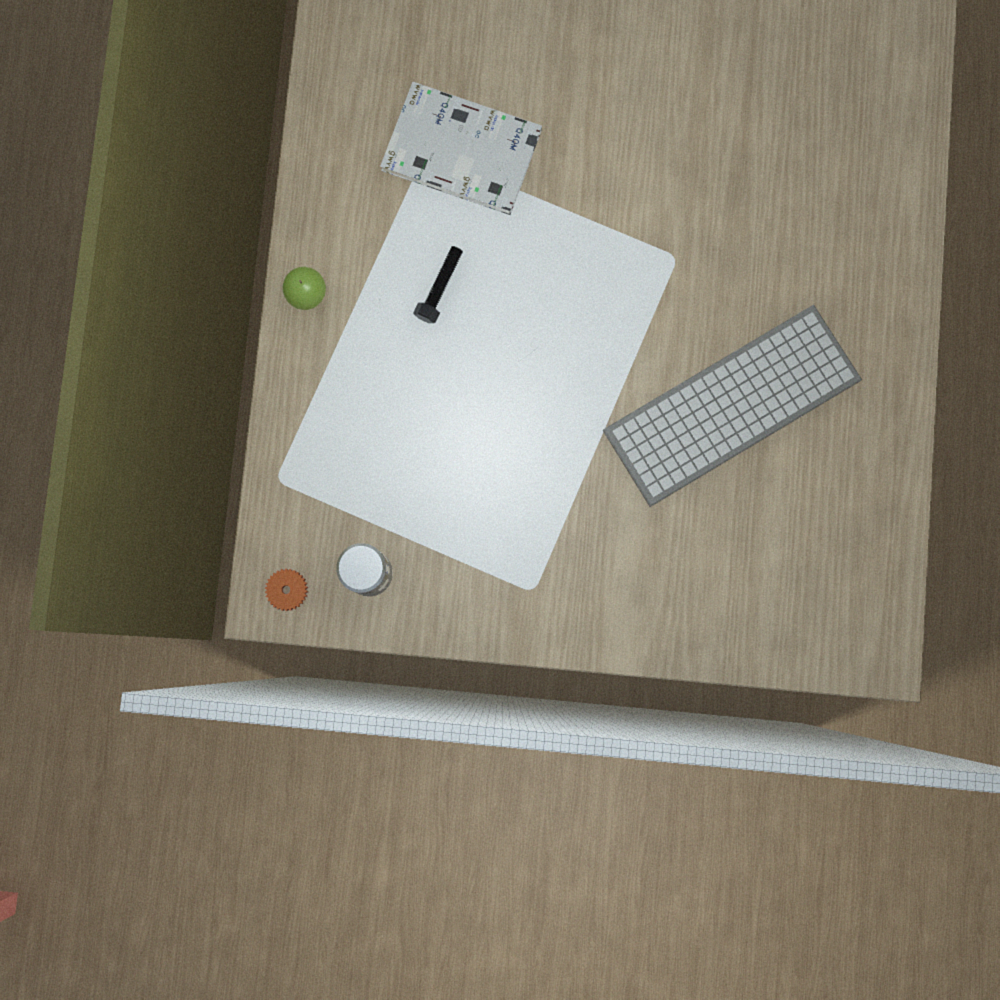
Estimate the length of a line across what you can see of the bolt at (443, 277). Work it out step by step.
Real size ~ 12.1 cm
Endpoints: (422, 320), (459, 248)
Apparent size = sqrt((459 - 422)**2 + (320 - 248)**2) = 81 px
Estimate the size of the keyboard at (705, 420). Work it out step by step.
Real size ~ 35.7 cm
Endpoints: (626, 468), (837, 342)
Apparent size = sqrt((837 - 626)**2 + (468 - 342)**2) = 246 px
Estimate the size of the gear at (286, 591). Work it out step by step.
Real size ~ 5.8 cm
Endpoints: (286, 569), (286, 610)
Apparent size = 610 - 569 = 41 px
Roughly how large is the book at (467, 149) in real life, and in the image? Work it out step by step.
Real size ~ 20.2 cm
Endpoints: (396, 125), (526, 170)
Apparent size = sqrt((526 - 396)**2 + (170 - 125)**2) = 138 px
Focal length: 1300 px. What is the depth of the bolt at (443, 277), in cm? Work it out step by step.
Depth = focal length * real size / apparent size = 1300 * 12.1 / 81 = 194.2 cm
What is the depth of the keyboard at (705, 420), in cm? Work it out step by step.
Depth = focal length * real size / apparent size = 1300 * 35.7 / 246 = 188.7 cm
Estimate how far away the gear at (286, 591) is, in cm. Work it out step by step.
Depth = focal length * real size / apparent size = 1300 * 5.8 / 41 = 183.9 cm
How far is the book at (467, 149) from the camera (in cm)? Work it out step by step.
Depth = focal length * real size / apparent size = 1300 * 20.2 / 138 = 190.3 cm
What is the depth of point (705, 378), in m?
1.870
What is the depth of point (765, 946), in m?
2.536
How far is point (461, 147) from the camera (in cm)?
191.1
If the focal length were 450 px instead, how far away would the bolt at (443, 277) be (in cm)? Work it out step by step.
Depth = focal length * real size / apparent size = 450 * 12.1 / 81 = 67.2 cm
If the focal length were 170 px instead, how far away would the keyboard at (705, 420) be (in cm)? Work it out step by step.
Depth = focal length * real size / apparent size = 170 * 35.7 / 246 = 24.7 cm
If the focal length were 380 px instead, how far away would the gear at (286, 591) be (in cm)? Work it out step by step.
Depth = focal length * real size / apparent size = 380 * 5.8 / 41 = 53.8 cm
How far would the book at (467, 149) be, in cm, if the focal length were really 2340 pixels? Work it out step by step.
Depth = focal length * real size / apparent size = 2340 * 20.2 / 138 = 342.5 cm
